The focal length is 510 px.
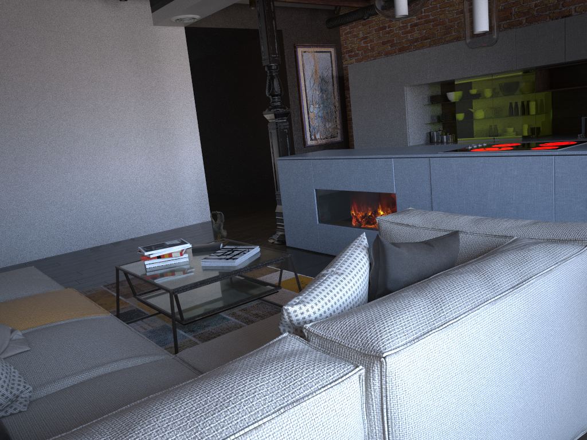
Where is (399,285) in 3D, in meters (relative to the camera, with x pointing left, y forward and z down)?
(-0.32, 1.52, 0.19)

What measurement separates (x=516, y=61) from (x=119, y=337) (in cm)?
468

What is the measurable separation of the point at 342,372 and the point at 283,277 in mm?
2813

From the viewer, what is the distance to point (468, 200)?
3143 mm

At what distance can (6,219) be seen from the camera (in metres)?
5.19

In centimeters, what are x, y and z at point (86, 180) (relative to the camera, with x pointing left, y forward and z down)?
(229, 564, -47)

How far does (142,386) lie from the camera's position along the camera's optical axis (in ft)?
5.03

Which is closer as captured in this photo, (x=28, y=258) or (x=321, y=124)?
(x=28, y=258)

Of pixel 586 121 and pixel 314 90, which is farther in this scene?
pixel 314 90

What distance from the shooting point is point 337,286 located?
139 centimetres

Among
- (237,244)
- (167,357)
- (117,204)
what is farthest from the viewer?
(117,204)

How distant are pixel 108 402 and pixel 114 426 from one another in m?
0.62

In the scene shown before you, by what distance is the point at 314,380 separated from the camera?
98 centimetres

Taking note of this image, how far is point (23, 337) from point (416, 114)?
5372mm

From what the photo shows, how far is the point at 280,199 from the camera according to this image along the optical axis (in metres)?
4.97

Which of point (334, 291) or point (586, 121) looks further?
point (586, 121)

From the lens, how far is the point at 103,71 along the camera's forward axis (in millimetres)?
5650

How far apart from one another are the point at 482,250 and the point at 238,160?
699cm

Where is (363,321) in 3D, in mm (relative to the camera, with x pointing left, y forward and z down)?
(-163, 1182, 228)

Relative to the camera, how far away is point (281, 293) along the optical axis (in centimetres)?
345

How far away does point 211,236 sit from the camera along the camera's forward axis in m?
5.61

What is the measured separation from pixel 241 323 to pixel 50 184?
3470 mm

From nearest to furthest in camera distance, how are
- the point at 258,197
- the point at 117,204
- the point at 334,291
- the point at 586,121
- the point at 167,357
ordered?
1. the point at 334,291
2. the point at 167,357
3. the point at 586,121
4. the point at 117,204
5. the point at 258,197
